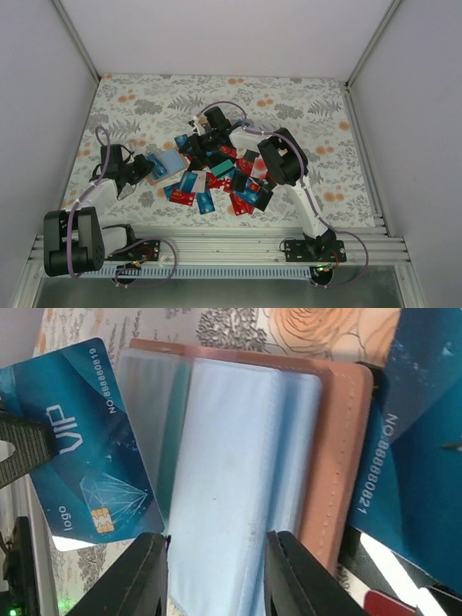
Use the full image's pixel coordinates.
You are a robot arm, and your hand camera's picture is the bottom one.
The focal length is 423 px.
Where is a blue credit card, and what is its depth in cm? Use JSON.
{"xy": [81, 445], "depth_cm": 17.7}
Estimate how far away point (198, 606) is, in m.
0.15
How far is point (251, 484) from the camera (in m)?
0.13
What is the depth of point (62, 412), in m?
0.18
